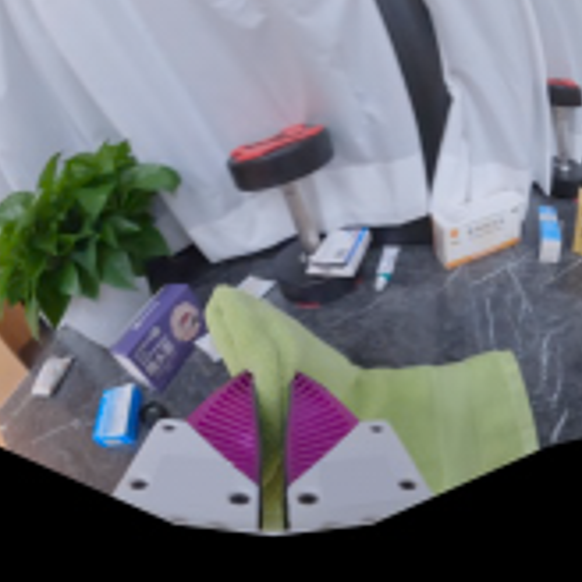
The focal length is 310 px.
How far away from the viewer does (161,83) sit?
0.38 m

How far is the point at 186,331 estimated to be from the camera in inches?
20.11

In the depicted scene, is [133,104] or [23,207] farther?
[133,104]

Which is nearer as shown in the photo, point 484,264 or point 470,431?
point 470,431

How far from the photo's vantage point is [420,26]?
30.6 cm

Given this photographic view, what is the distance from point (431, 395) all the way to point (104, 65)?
642 mm

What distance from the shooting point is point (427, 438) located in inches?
10.40

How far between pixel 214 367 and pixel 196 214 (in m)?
0.29

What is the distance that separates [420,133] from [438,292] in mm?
251

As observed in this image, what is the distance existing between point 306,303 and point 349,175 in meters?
0.23

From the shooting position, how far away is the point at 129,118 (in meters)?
0.40

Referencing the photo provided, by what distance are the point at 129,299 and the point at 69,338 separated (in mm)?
355

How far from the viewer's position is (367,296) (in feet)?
1.63

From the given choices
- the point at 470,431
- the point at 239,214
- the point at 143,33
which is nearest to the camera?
the point at 470,431

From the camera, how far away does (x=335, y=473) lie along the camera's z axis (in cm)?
8.1

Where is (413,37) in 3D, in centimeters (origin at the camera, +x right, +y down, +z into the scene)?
(19.5, -37.0, 31.9)

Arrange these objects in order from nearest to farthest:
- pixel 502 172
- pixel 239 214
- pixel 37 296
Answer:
1. pixel 37 296
2. pixel 502 172
3. pixel 239 214

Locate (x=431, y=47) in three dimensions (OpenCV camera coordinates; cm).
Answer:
(22.8, -36.4, 32.9)

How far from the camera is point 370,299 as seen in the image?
0.49m

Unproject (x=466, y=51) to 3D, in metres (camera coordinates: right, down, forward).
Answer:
(0.281, -0.350, 0.303)

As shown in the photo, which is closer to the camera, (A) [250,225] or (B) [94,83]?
(B) [94,83]

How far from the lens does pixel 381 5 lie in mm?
287

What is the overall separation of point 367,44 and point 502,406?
486mm
